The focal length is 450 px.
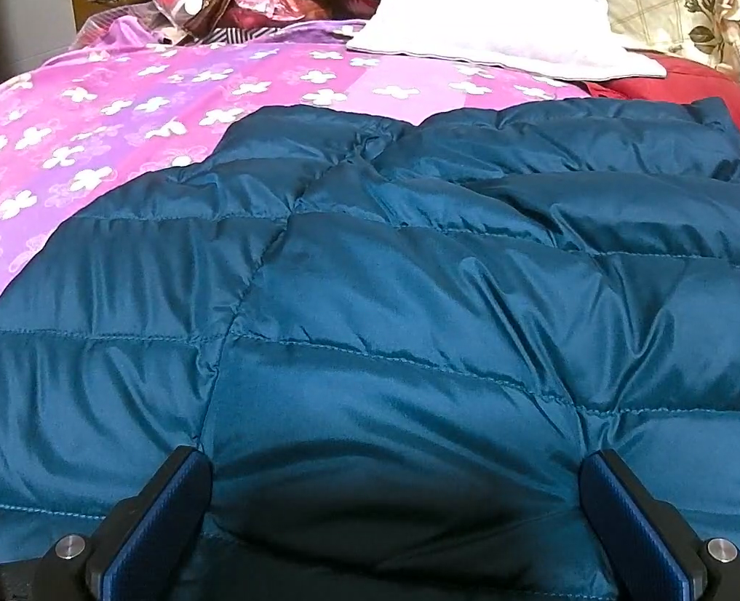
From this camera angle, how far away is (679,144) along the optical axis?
0.144 metres

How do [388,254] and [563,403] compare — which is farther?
[388,254]

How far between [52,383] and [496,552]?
0.412 feet

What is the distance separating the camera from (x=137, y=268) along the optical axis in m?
0.132

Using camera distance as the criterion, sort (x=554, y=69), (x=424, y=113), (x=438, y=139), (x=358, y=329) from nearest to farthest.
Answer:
1. (x=358, y=329)
2. (x=438, y=139)
3. (x=424, y=113)
4. (x=554, y=69)

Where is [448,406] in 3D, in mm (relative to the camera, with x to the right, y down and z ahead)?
(18, 25, 102)

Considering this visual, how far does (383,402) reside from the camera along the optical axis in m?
0.103

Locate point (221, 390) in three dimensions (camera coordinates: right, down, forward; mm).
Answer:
(-39, 23, 112)

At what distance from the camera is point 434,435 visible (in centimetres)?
9.9

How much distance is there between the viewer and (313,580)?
0.084 m

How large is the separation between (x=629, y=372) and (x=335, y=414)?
0.076 m

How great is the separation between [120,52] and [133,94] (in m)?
0.268

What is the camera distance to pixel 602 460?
89 millimetres

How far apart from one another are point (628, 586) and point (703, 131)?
17.9cm

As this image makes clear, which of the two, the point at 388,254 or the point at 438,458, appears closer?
the point at 438,458

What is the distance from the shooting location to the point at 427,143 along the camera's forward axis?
19.2 centimetres

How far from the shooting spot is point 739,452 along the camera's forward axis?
0.271 feet

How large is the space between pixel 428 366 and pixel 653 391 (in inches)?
2.38

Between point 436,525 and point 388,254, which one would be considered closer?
point 436,525

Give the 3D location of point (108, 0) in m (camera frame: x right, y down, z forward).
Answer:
(-0.552, -0.635, 0.657)

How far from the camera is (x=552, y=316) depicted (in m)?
0.110

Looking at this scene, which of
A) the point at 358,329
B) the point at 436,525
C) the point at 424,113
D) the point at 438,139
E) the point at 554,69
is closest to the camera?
the point at 436,525

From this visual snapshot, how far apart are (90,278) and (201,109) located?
1.020 feet
